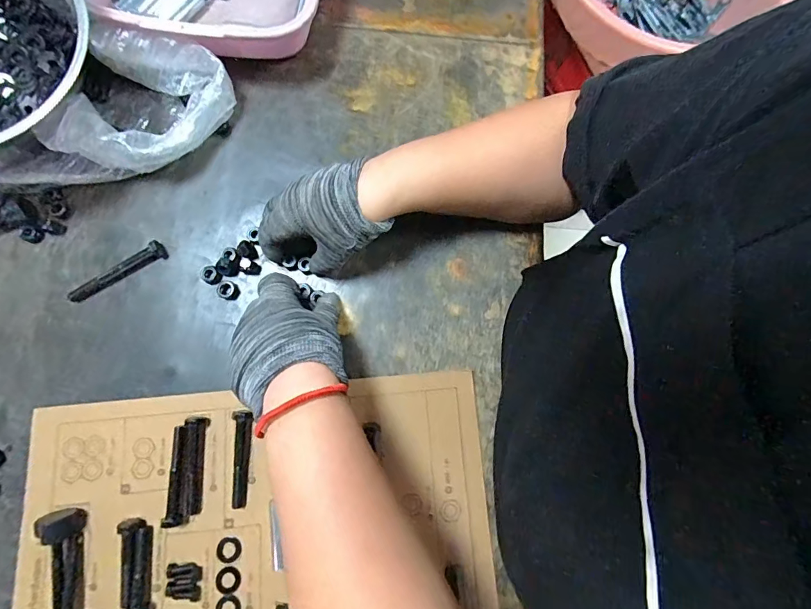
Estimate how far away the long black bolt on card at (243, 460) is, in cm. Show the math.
Edge pixels: (243, 411), (241, 509)
Physical span ≈ 8.3 cm
Span in the image = √((243 - 241)² + (509 - 411)²) = 98 px
Focal length ≈ 420 px
Distance = focal length × physical span / span in the image = 420 × 8.3 / 98 = 35.6 cm
